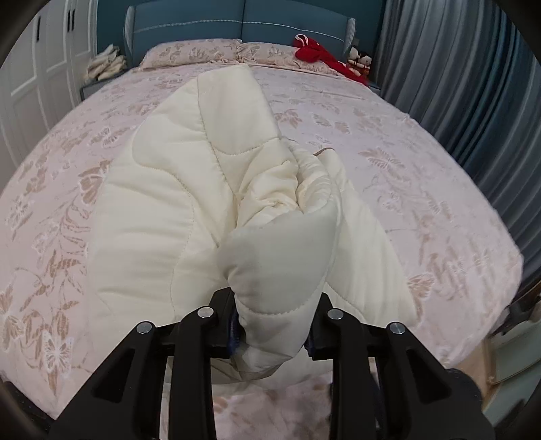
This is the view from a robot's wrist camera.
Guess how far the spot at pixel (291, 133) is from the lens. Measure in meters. Close to 0.440 meters.
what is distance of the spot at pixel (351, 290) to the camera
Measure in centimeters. 16.1 centimeters or so.
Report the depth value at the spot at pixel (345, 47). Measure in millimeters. It's roughly 1292 millimeters from the lens.
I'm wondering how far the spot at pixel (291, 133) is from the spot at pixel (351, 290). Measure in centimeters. That's roughly 37.7 centimeters.
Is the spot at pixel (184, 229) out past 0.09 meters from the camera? yep
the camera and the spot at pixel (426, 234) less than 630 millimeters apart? yep
